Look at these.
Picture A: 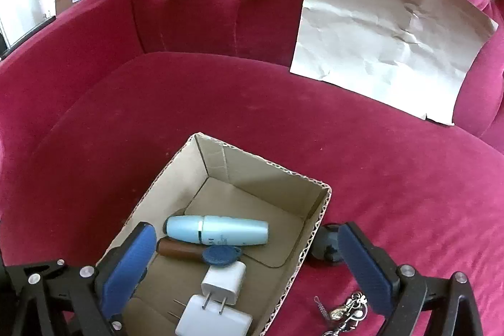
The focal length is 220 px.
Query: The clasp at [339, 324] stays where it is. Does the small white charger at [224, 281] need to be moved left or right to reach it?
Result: right
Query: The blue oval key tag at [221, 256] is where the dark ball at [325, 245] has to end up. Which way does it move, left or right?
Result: left
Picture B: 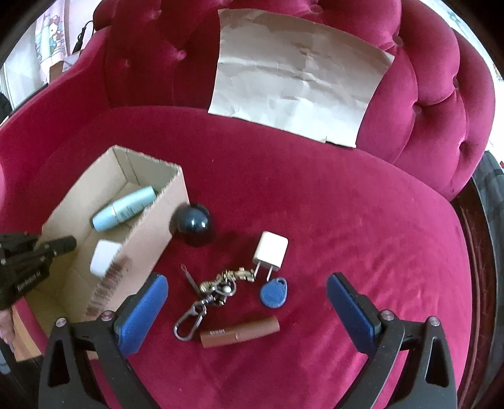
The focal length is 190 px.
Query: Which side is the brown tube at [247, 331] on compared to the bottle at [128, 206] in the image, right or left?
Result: right
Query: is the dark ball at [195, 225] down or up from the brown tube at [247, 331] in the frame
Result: up
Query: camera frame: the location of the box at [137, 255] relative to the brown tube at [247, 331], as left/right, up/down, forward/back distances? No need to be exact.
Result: left: 10 centimetres, up: 7 centimetres, back: 1 centimetre
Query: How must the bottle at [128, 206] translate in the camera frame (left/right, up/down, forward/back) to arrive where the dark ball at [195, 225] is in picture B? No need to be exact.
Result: right: 9 centimetres, down: 2 centimetres, back: 1 centimetre
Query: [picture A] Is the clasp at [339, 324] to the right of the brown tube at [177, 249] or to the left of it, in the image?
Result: right
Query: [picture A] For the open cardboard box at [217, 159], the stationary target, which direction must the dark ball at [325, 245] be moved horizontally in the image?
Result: left
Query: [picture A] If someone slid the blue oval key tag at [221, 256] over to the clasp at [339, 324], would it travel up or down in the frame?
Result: down
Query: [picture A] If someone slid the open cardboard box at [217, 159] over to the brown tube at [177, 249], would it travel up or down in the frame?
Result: down
